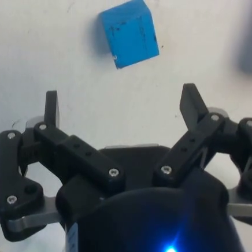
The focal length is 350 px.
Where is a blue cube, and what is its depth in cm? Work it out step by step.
Position in the image: (129, 32)
Edges: (107, 40), (153, 24)
Size in pixels = √((153 - 107)² + (40 - 24)²) = 49 px
Physical size ≈ 4.9 cm
Distance = focal length × physical size / size in pixels = 350 × 4.9 / 49 = 35.0 cm
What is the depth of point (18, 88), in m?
0.457
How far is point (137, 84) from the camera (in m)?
0.462
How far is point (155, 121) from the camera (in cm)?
49.9
